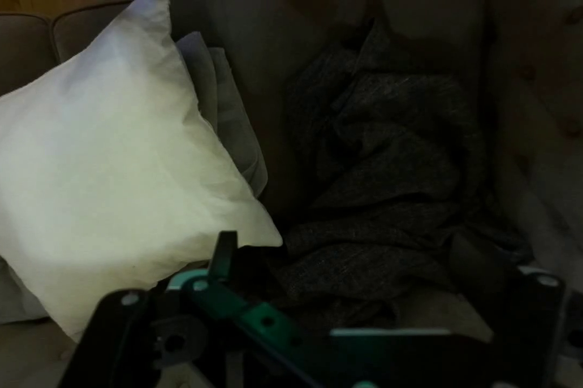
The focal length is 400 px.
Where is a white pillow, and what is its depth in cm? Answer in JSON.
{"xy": [102, 167], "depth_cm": 54.7}
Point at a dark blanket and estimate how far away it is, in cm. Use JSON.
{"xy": [382, 178], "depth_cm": 69.2}
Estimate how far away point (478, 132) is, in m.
0.722
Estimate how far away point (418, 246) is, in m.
0.696
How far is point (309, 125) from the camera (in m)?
0.731
